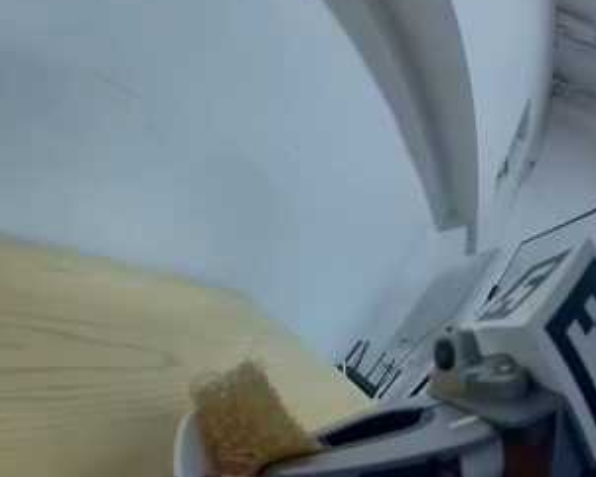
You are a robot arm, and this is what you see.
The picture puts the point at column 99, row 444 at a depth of 5 in.
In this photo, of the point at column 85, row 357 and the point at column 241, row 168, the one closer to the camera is the point at column 85, row 357.
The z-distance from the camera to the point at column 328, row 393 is 15 in.
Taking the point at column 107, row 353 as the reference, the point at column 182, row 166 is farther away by 9 in.
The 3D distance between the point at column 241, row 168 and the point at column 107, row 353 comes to 15 in.
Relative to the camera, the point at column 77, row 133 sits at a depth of 12 in.
